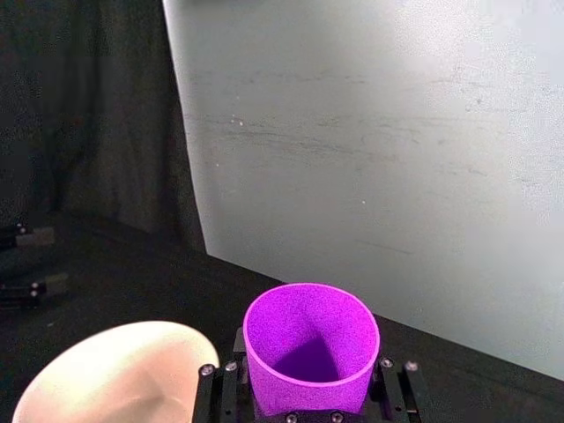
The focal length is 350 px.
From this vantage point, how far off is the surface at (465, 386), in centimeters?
34.2 cm

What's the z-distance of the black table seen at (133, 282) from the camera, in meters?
0.515 m

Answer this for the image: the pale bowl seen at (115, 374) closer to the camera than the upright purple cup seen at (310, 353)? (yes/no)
No

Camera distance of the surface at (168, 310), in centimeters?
45.6 cm

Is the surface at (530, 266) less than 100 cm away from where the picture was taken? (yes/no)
Yes

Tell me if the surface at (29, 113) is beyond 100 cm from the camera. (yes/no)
No

